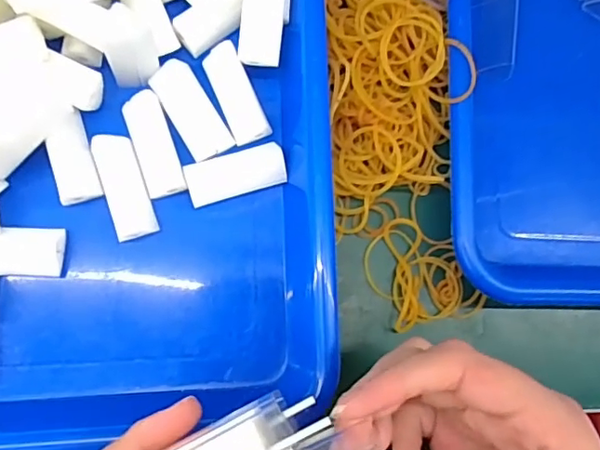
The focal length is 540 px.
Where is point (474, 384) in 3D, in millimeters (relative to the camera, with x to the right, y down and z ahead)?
(58, 53, 177)

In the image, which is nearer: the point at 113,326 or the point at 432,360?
the point at 432,360

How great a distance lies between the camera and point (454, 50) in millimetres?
261

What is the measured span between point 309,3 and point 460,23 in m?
0.076

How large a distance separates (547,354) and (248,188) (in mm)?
176

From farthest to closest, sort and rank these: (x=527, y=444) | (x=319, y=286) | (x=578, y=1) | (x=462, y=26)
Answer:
1. (x=578, y=1)
2. (x=462, y=26)
3. (x=319, y=286)
4. (x=527, y=444)

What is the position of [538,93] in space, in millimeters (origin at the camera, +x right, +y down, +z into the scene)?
(129, -72, 290)

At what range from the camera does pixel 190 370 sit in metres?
0.243

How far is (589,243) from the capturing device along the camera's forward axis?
283 millimetres

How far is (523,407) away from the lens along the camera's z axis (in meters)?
0.173

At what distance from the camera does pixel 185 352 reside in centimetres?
24.4

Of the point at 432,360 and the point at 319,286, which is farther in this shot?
the point at 319,286

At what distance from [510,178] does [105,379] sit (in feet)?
0.720

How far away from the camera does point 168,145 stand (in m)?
0.253

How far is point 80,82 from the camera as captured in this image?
239 mm

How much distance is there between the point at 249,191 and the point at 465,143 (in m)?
0.105

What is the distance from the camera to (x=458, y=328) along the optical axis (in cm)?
27.0

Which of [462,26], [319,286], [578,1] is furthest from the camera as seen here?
[578,1]

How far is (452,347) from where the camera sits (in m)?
0.182

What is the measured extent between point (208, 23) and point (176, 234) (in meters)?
0.103

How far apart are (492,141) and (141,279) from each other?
0.617 ft

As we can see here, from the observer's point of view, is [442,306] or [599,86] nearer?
[442,306]

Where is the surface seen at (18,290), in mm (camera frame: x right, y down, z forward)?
(-122, 28, 237)
